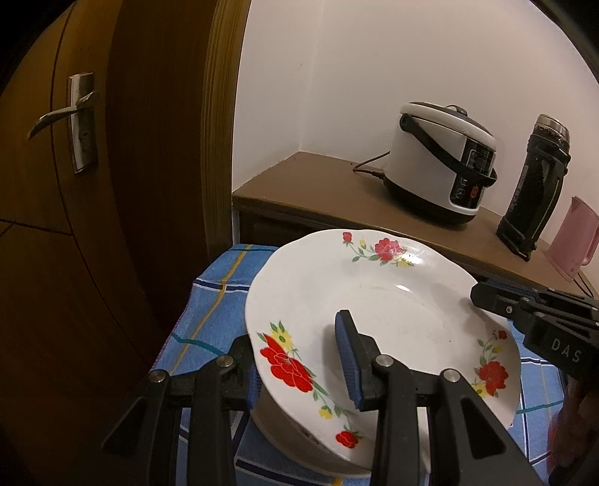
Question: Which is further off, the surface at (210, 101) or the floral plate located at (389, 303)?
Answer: The surface at (210, 101).

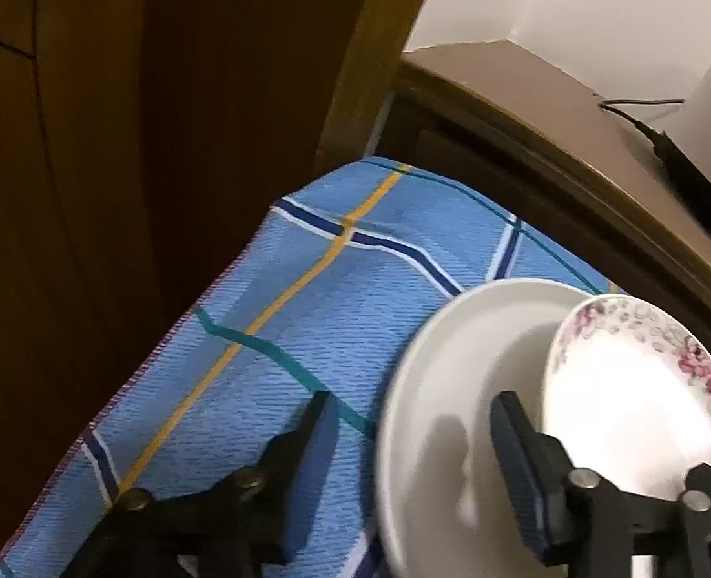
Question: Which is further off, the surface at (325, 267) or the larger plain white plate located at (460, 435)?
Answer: The surface at (325, 267).

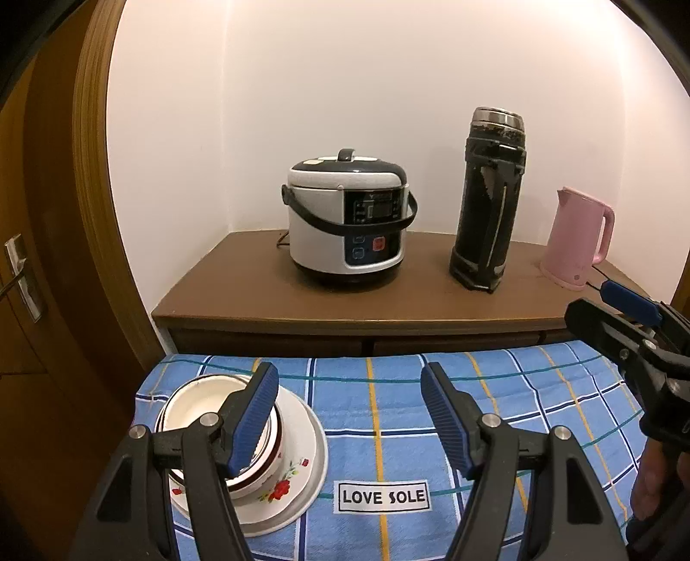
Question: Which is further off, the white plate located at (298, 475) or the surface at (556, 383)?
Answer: The surface at (556, 383).

